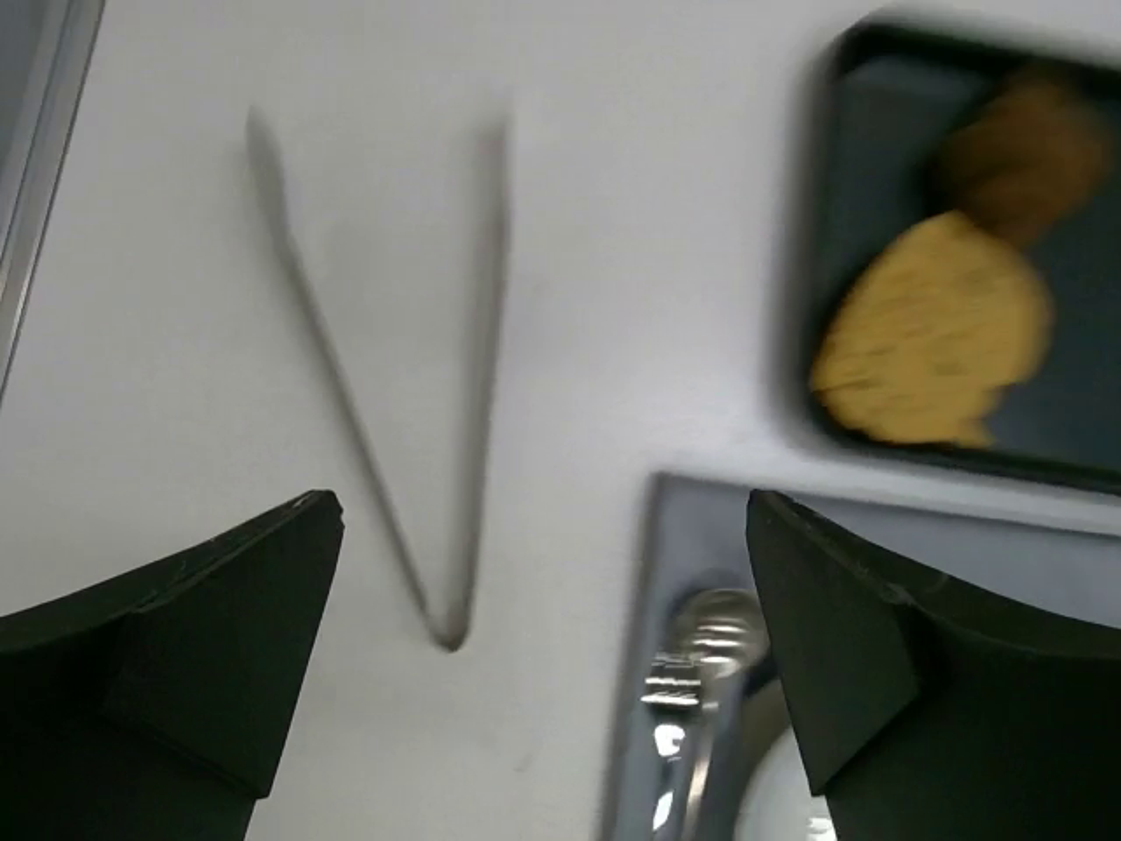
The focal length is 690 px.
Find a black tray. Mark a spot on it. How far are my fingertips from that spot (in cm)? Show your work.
Where the fingertips would meet: at (538, 505), depth ≈ 14.9 cm
Black tray: at (904, 83), depth ≈ 38.8 cm
Forward = object depth − fingertip depth = 38.8 − 14.9 = 23.9 cm
Right of the fingertips ≈ 20.0 cm
Down from the fingertips ≈ -21.5 cm
Distance = √(forward² + right² + down²) = √(23.9² + 20.0² + (-21.5)²) = 37.9 cm
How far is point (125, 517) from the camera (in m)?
0.33
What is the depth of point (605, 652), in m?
0.34
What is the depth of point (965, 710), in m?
0.07
